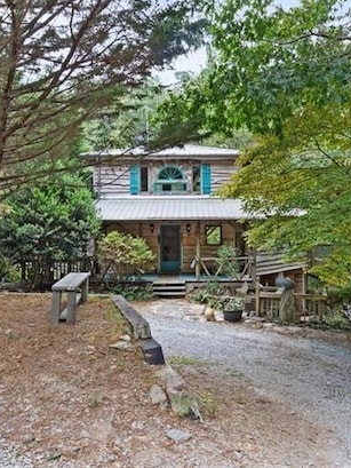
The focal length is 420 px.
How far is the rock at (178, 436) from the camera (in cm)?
286.9
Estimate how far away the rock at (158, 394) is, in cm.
329.5
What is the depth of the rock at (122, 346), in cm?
418.6
